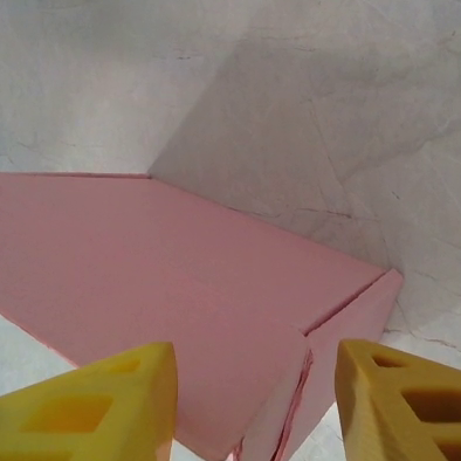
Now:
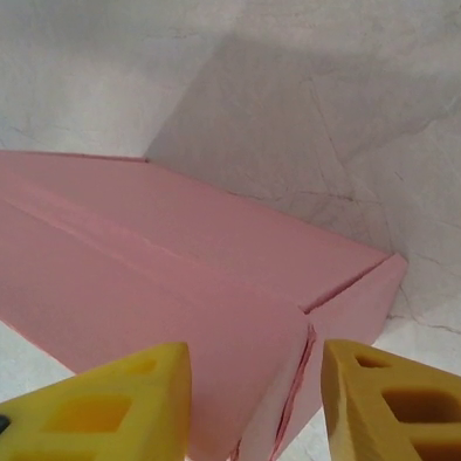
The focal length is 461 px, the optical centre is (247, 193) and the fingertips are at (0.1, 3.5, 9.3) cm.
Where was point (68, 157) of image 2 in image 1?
[76, 176]
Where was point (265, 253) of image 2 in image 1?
[264, 270]
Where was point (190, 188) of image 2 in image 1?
[193, 205]
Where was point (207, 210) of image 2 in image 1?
[209, 227]
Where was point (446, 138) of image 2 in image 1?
[440, 159]
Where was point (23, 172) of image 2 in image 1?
[33, 191]
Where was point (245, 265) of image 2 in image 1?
[245, 282]
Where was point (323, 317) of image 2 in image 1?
[321, 338]
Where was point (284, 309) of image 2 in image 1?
[284, 330]
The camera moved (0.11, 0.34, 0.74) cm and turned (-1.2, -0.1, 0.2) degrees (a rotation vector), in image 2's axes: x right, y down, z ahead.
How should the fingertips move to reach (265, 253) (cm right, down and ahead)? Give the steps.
In image 1: (264, 270)
Lens distortion: small
Without the rotation = (264, 270) rotated by (1.2, 0.1, -0.2) degrees = (265, 260)
Disparity in y = 260 − 253 = 7 px, too small to triangulate
Estimated depth ≈ 15.4 cm
Right of the camera = (x − centre x) × depth ÷ focal length = (265 − 247) × 15.4 ÷ 461 = 0.6 cm
Down from the camera = (y − centre y) × depth ÷ focal length = (253 − 193) × 15.4 ÷ 461 = 2.0 cm
Offset = (right, down, depth) − fingertips = (0.6, 2.0, 15.4) − (0.1, 3.5, 9.3) = (0.5, -1.5, 6.1) cm
Between the fingers? no
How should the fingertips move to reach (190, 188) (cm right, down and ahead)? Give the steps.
In image 1: (193, 205)
Lens distortion: small
Without the rotation = (193, 205) rotated by (1.2, 0.1, -0.2) degrees = (194, 196)
Disparity in y = 196 − 188 = 8 px, too small to triangulate
Estimated depth ≈ 22.1 cm
Right of the camera = (x − centre x) × depth ÷ focal length = (190 − 247) × 22.1 ÷ 461 = -2.7 cm
Down from the camera = (y − centre y) × depth ÷ focal length = (188 − 193) × 22.1 ÷ 461 = -0.2 cm
Offset = (right, down, depth) − fingertips = (-2.7, -0.2, 22.1) − (0.1, 3.5, 9.3) = (-2.8, -3.7, 12.8) cm
Between the fingers? no
